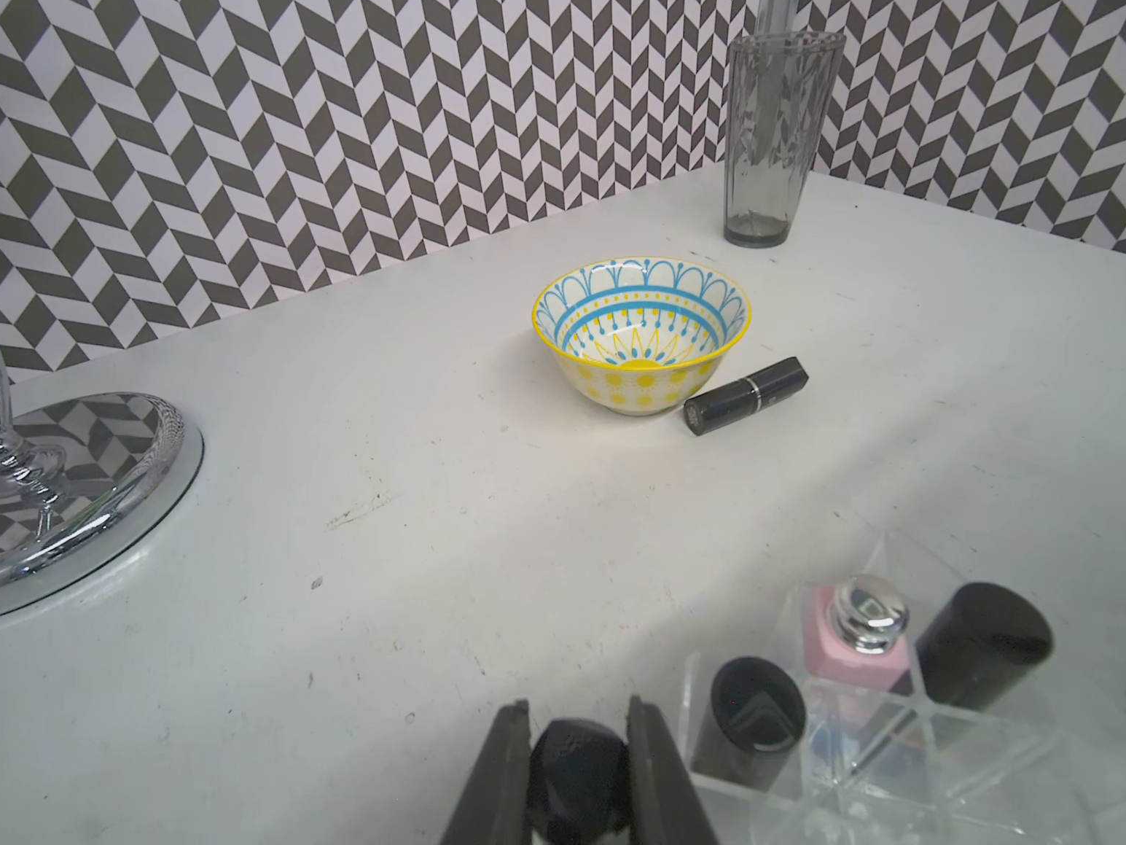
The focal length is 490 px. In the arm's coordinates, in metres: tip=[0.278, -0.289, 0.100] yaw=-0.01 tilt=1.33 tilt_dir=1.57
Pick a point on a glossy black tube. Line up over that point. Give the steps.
Glossy black tube: at (579, 774)
Where the gripper would land: (583, 842)
Offset right in the image ≈ 0.003 m
Offset up in the image ≈ -0.014 m (as if seen from straight overhead; perspective puts the point's pixel above the landing spot)
Image right, in the arm's axes = (cos(yaw), sin(yaw)) = (cos(-0.01), sin(-0.01)) = (1.000, -0.010)
Image up, in the arm's axes = (-sin(yaw), cos(yaw)) = (0.010, 1.000)
Move = offset right · image right + offset up · image up = 0.003 · (1.000, -0.010) + (-0.014) · (0.010, 1.000) = (0.003, -0.014) m
Goal = tip + move = (0.278, -0.289) + (0.003, -0.014) = (0.281, -0.303) m
Distance to move = √(0.003² + (-0.014)²) = 0.014 m
Already lined up (within 0.02 m)? 0.014 < 0.02, so yes
